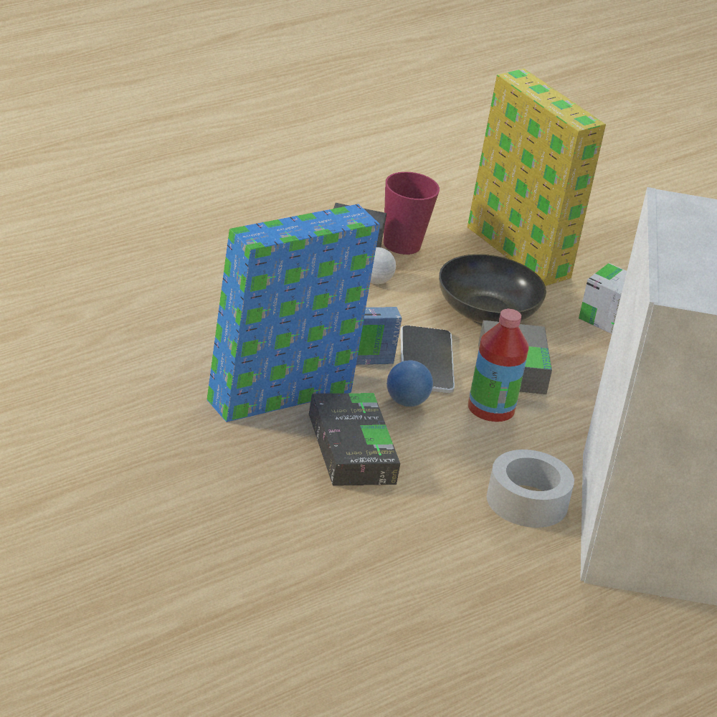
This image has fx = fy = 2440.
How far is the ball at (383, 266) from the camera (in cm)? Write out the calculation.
Physical size: about 5.2 cm
Endpoints: (381, 283), (387, 250)
Size in the image = sqrt((387 - 381)^2 + (283 - 250)^2) = 34 px
Distance = focal length * physical size / size in the image = 2440 * 5.2 / 34 = 373.2 cm
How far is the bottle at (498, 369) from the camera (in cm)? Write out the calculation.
Physical size: about 17.1 cm
Endpoints: (488, 420), (512, 309)
Size in the image = sqrt((512 - 488)^2 + (420 - 309)^2) = 114 px
Distance = focal length * physical size / size in the image = 2440 * 17.1 / 114 = 366.0 cm
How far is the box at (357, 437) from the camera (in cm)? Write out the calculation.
Physical size: about 9.9 cm
Endpoints: (320, 450), (386, 428)
Size in the image = sqrt((386 - 320)^2 + (450 - 428)^2) = 70 px
Distance = focal length * physical size / size in the image = 2440 * 9.9 / 70 = 345.1 cm
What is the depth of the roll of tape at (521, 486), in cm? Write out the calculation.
Physical size: about 11.2 cm
Endpoints: (489, 479), (570, 497)
Size in the image = sqrt((570 - 489)^2 + (497 - 479)^2) = 83 px
Distance = focal length * physical size / size in the image = 2440 * 11.2 / 83 = 329.3 cm
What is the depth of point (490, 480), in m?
3.351
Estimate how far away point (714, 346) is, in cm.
302.0
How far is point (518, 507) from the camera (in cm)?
330.9
